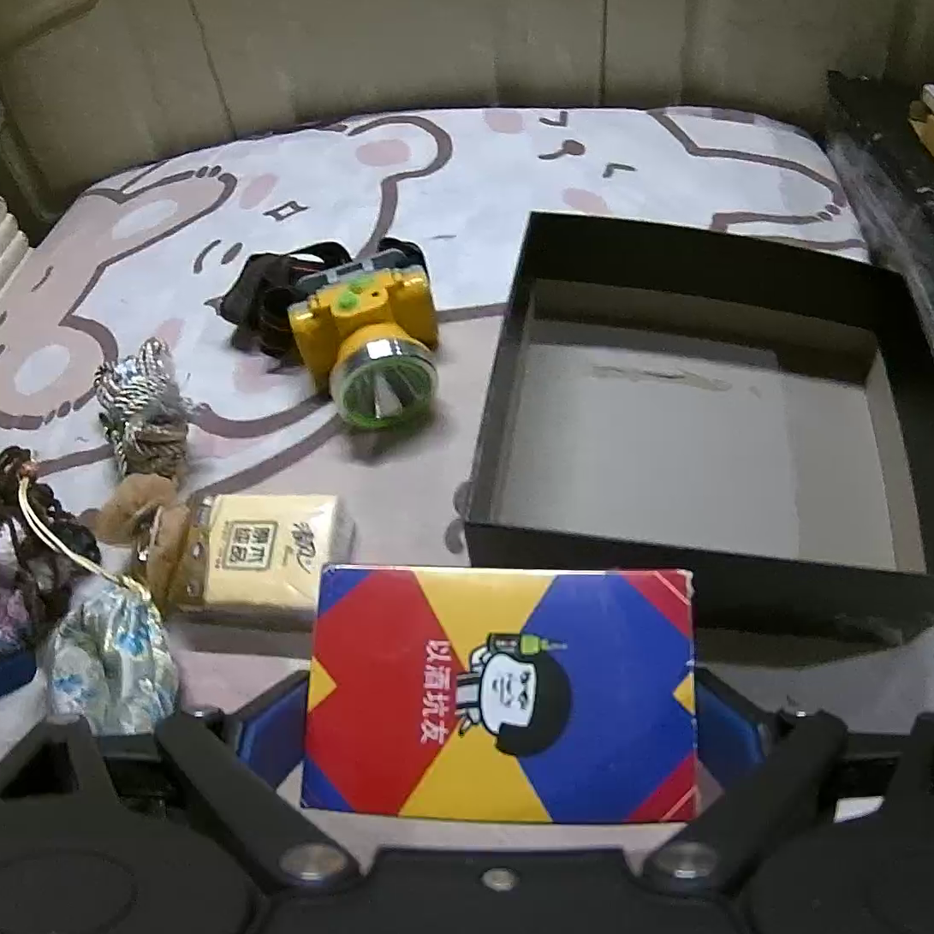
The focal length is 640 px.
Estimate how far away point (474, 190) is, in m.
0.41
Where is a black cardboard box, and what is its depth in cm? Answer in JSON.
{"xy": [722, 407], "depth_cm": 30.6}
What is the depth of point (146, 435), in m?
0.27
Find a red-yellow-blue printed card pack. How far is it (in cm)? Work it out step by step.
Pixel: (461, 694)
Endpoints: (498, 820), (502, 570)
Span in pixels = √((502 − 498)² + (820 − 570)²) = 250 px
Real span ≈ 4.6 cm
Distance from the camera = focal length × real span / span in pixels = 640 × 4.6 / 250 = 11.8 cm
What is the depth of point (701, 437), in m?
0.30
